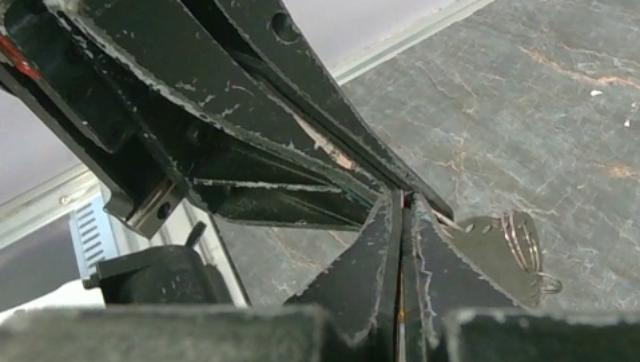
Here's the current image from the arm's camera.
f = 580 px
> depth of point (624, 4)
The depth is 58.5 cm.
> Is point (631, 193) nearer to the point the photo was taken from than point (171, 115)? Write 1 for yes and 0 for no.
0
> Quick check: how far is point (171, 115) from point (36, 18)?
4.4 cm
> Quick one: depth of point (448, 43)?
The depth is 62.8 cm.
> I want to know how far point (448, 3) is from the camera.
I'd estimate 72.3 cm.
> Which is further into the scene, point (47, 282) or point (36, 18)?
That would be point (47, 282).
> Give an estimate of the distance between point (624, 4) and point (631, 193).
My estimate is 25.0 cm.
